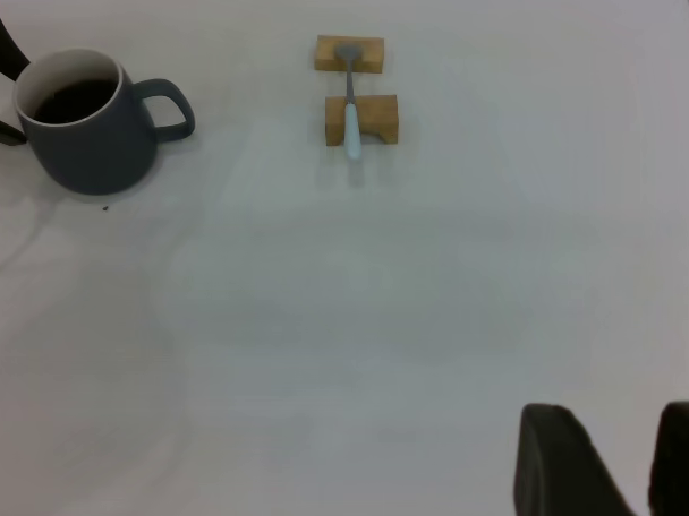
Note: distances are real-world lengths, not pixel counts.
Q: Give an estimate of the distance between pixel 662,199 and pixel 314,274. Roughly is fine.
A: ~30 cm
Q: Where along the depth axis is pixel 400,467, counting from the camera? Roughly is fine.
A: ~47 cm
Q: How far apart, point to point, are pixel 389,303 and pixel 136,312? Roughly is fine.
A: ~19 cm
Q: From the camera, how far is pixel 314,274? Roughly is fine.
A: ~54 cm
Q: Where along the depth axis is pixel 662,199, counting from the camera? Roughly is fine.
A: ~58 cm
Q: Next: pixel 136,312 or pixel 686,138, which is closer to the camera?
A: pixel 136,312
